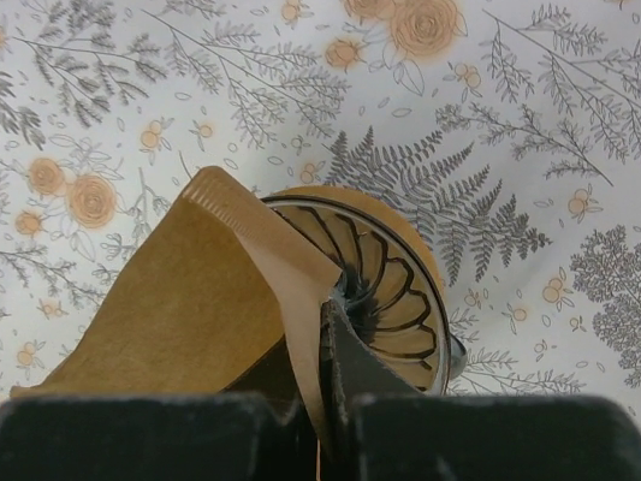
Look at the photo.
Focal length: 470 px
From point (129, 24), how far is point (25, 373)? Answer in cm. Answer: I get 27.9 centimetres.
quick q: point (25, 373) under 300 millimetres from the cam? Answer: no
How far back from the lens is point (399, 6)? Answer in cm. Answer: Depth: 30.7 centimetres.
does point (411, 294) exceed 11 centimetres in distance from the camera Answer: yes
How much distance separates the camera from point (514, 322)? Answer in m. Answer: Around 0.315 metres.
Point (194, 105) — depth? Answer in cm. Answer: It's roughly 33.2 centimetres from the lens.
